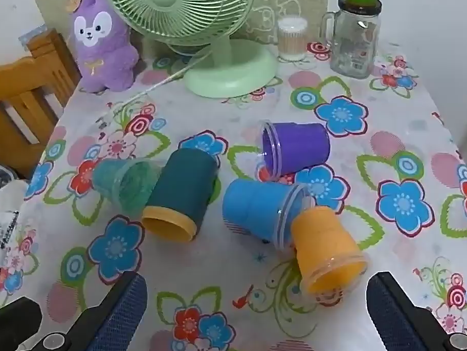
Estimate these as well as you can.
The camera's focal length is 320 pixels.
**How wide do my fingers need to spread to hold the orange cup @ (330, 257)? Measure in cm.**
The orange cup @ (330, 257): about 5.9 centimetres.

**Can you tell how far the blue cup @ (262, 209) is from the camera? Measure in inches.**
I'd estimate 12.6 inches.

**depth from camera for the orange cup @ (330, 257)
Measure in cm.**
Looks like 27.4 centimetres.

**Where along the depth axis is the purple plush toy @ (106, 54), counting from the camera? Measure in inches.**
I'd estimate 19.6 inches.

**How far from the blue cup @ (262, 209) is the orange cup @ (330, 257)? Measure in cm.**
The distance is about 8.6 centimetres.

